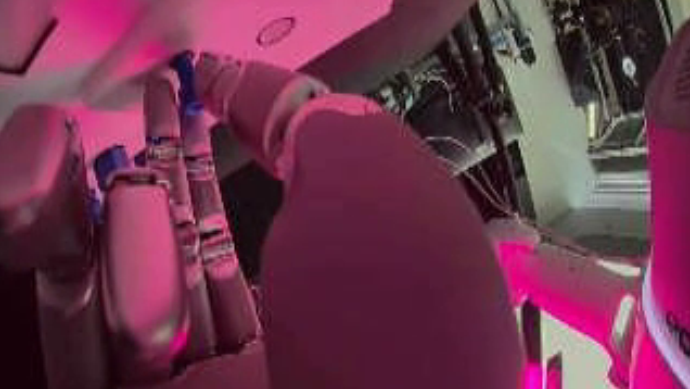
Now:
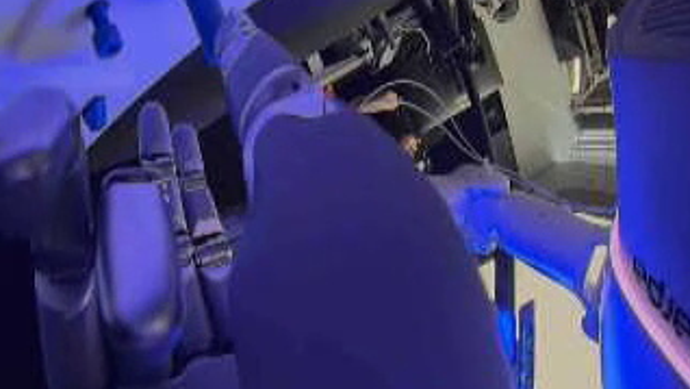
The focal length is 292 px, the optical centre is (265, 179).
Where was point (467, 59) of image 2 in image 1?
[495, 112]
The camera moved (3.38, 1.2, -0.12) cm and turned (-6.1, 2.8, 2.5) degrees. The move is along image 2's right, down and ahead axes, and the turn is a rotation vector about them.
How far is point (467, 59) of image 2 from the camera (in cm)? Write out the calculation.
In image 1: (495, 112)
Lens distortion: too large to triangulate
Depth by eye ≈ 50.9 cm
